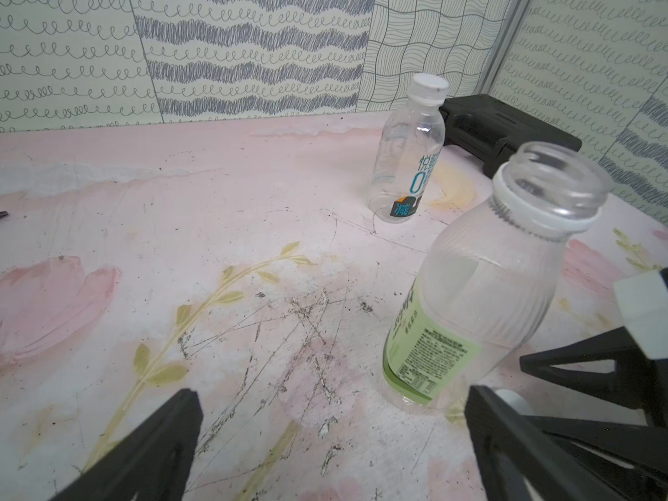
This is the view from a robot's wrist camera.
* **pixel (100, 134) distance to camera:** 44.6 centimetres.
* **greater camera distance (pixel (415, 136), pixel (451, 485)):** Pixel (415, 136).
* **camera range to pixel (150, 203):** 35.8 centimetres.
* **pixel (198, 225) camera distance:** 34.4 centimetres.
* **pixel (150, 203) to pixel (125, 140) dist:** 16.9 centimetres.
